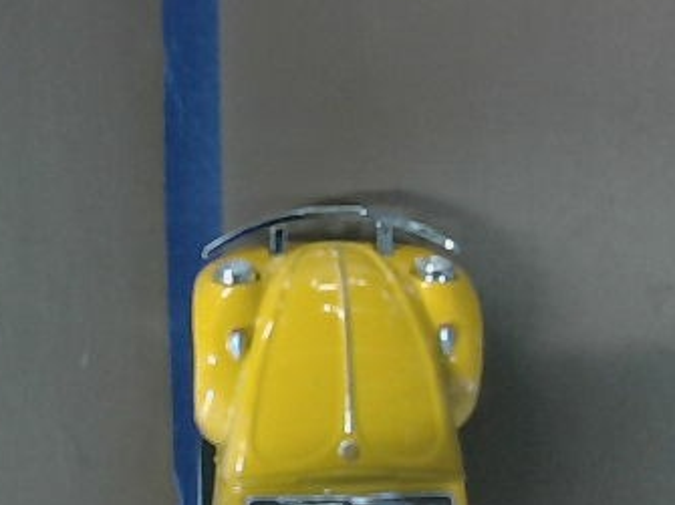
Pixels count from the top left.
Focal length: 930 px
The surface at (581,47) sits 18 cm from the camera.
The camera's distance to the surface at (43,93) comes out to 17 cm.
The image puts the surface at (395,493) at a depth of 14 cm.
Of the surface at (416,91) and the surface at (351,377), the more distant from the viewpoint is the surface at (416,91).
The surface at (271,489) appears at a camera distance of 14 cm.
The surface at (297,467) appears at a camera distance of 14 cm.
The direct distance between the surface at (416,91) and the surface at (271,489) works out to 8 cm.
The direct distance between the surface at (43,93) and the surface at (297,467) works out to 8 cm.
